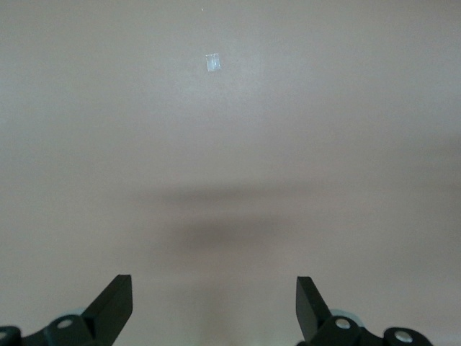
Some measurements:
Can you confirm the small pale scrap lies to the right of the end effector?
No.
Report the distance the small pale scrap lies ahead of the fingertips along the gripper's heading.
376 mm.
